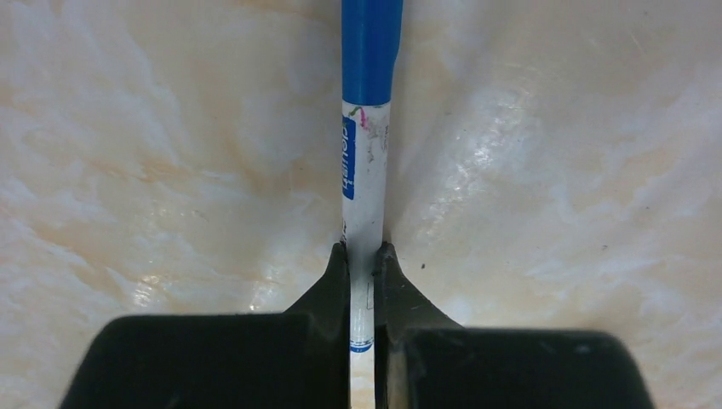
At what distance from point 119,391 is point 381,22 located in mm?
96

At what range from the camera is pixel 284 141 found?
5.06 inches

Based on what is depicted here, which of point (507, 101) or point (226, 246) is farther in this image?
point (226, 246)

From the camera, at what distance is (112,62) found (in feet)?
0.38

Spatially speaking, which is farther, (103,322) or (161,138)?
(103,322)

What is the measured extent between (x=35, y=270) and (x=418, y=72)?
189 mm

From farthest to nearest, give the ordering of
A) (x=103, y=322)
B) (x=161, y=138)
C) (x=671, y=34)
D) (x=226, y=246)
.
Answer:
(x=103, y=322) → (x=226, y=246) → (x=161, y=138) → (x=671, y=34)

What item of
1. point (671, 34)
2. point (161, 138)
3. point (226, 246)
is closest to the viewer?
point (671, 34)

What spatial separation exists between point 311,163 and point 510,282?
9.9cm

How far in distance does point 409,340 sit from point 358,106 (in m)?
0.08

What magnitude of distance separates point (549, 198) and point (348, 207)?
75mm

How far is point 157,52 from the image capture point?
4.51 inches

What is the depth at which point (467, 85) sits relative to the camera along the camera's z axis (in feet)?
0.38

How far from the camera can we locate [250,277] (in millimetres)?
164

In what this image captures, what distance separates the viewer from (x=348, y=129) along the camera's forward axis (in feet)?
0.37

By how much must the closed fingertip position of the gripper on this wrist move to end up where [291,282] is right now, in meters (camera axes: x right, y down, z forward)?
(-0.034, 0.015, 0.015)

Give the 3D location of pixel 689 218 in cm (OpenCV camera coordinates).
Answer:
(12.3, 0.5, 13.9)

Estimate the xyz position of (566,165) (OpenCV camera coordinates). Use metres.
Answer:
(0.071, -0.014, 0.129)

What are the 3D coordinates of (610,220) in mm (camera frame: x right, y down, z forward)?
(94, 6, 141)

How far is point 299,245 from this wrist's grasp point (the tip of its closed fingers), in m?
0.03

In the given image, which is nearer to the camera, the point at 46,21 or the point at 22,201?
the point at 46,21

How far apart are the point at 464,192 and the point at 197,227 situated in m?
0.11

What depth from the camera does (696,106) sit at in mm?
117

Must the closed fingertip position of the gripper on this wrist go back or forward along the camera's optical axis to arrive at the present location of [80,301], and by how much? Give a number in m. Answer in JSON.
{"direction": "forward", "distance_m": 0.027}

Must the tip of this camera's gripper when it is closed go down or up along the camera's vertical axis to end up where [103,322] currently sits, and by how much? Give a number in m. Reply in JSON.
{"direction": "down", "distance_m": 0.040}

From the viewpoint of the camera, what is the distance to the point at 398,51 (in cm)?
10.7

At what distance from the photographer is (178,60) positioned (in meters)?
0.12
